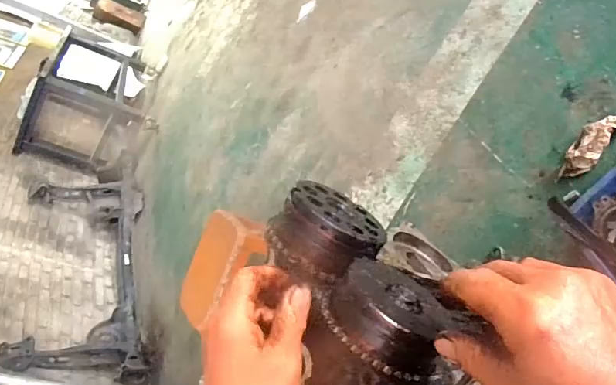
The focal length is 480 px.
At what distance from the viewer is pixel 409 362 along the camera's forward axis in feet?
0.895

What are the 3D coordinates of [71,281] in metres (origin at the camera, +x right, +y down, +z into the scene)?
(-1.226, 0.372, 2.194)

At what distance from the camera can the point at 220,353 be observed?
27.4 centimetres

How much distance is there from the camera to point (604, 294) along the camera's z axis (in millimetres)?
187

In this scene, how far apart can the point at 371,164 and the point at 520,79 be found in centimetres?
44.8

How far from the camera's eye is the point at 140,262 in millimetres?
2380

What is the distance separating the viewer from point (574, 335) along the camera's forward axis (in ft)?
0.561

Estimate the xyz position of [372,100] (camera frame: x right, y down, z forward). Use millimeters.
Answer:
(174, -265, 1334)

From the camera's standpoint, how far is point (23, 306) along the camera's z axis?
182.0cm

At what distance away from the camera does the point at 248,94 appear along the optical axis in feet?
6.602

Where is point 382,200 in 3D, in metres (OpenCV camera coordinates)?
(0.183, 0.019, 1.159)

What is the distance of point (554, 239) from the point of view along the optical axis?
29.51 inches

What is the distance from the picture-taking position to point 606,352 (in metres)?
0.166

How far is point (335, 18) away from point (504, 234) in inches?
46.75
